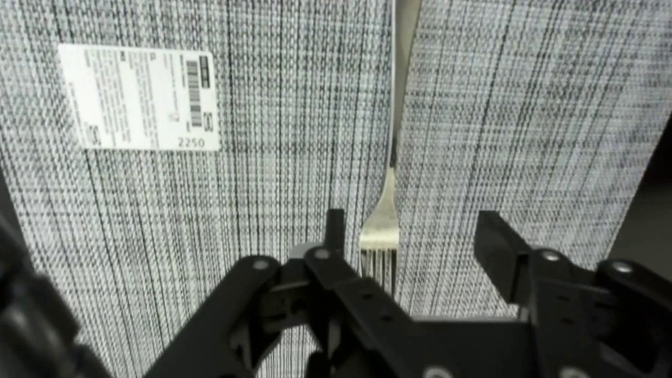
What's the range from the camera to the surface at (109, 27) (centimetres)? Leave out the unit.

15.5

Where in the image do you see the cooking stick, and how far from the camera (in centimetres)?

can't see any cooking stick

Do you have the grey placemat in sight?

yep

